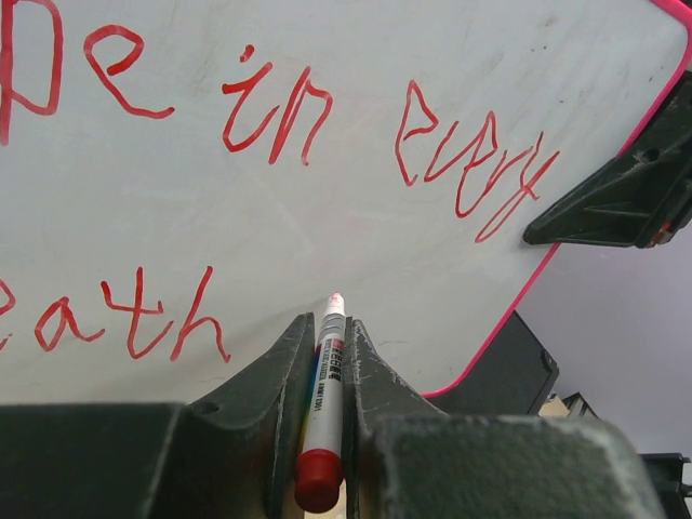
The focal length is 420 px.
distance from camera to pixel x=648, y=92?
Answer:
It's roughly 9.1 in from the lens.
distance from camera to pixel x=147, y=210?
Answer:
It's roughly 6.2 in from the lens.
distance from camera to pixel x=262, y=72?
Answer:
It's roughly 5.7 in from the lens.
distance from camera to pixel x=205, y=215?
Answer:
It's roughly 6.7 in from the lens.
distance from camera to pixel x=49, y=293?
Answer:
It's roughly 6.4 in from the lens.
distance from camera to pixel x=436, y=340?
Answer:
It's roughly 12.1 in from the lens.
